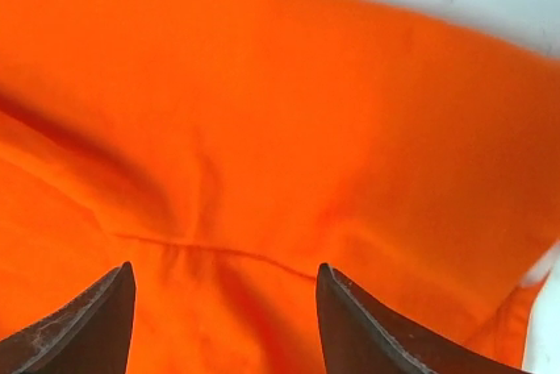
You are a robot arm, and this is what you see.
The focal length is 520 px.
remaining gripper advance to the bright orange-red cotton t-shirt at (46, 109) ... 15 cm.
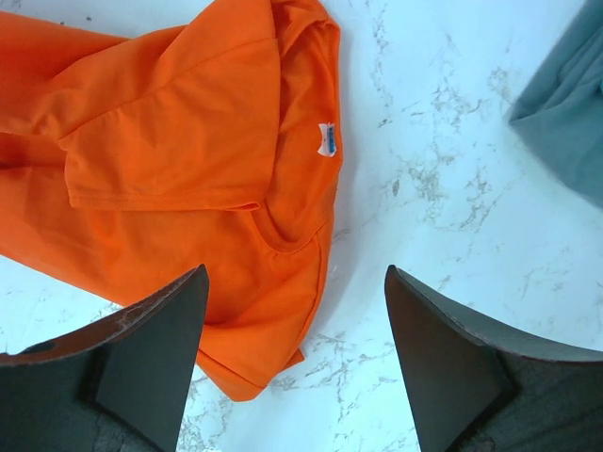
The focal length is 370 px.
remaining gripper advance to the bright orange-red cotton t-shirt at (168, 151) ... 15 cm.
